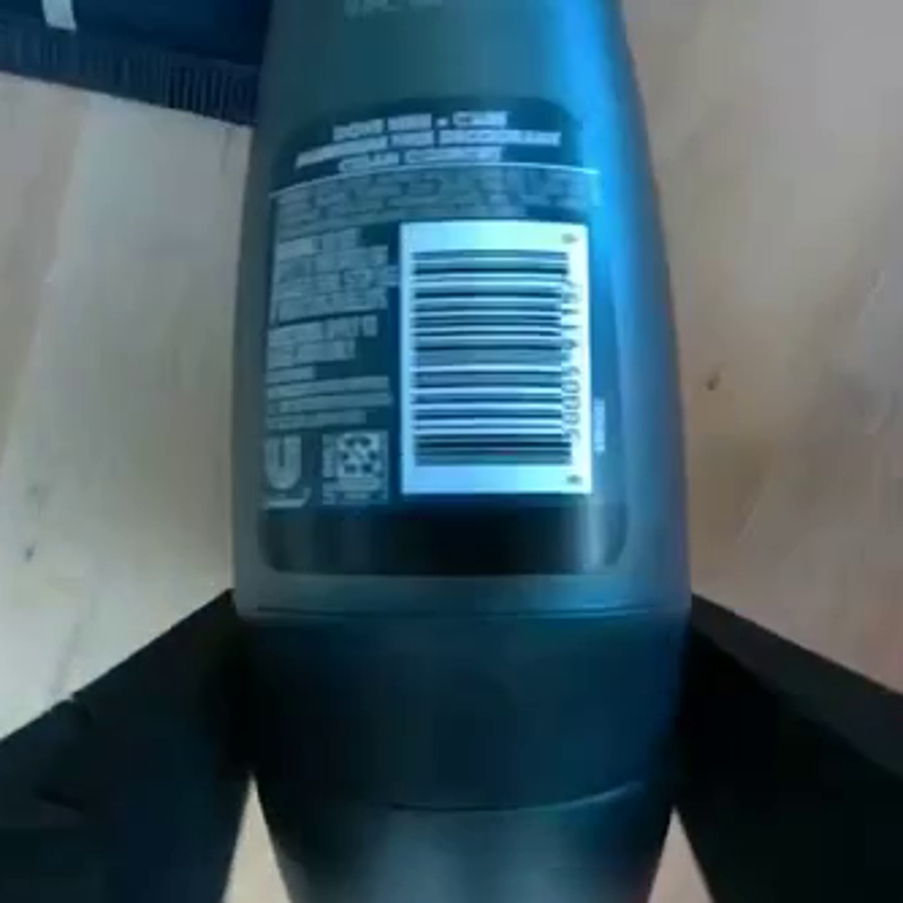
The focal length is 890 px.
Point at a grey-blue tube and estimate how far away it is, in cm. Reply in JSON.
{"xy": [462, 554], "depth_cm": 7.5}
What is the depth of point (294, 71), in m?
0.081
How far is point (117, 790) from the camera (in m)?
0.061
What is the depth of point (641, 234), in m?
0.080
